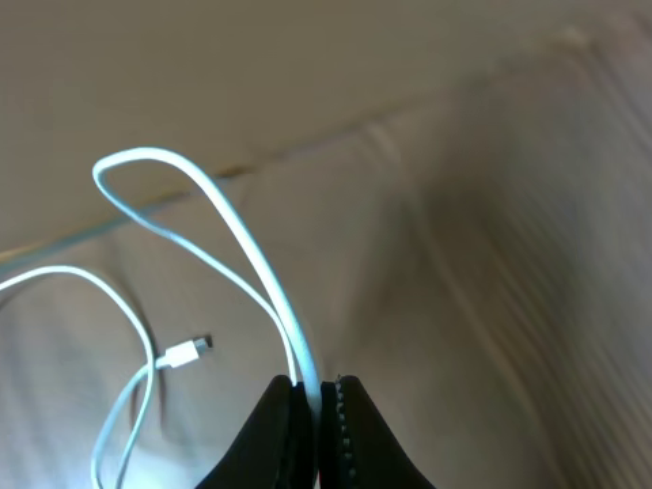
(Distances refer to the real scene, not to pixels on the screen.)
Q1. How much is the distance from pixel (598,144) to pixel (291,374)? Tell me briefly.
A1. Pixel (598,144) and pixel (291,374) are 11.6in apart.

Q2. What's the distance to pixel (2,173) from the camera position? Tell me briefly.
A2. The scene depth at pixel (2,173) is 9.6in.

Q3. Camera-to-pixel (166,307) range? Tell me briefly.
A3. In this image, the depth of pixel (166,307) is roughly 10.7in.

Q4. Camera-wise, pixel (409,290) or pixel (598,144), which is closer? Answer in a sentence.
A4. Of pixel (409,290) and pixel (598,144), the lower depth value goes to pixel (409,290).

